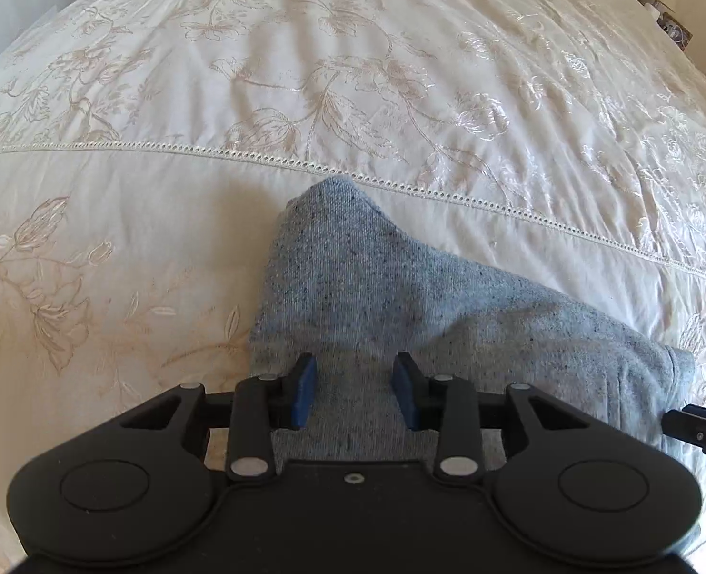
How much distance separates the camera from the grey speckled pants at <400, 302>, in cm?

Estimated at 15.5 centimeters.

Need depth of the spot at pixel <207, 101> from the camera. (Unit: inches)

Its depth is about 8.9 inches.

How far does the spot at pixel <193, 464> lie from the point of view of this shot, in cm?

Somewhere near 5.8 centimeters.

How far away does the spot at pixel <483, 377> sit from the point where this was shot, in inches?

The depth is 5.9 inches.

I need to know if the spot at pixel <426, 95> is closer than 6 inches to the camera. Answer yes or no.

No

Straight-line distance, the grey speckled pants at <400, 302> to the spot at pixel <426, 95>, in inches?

Estimated: 7.7 inches.

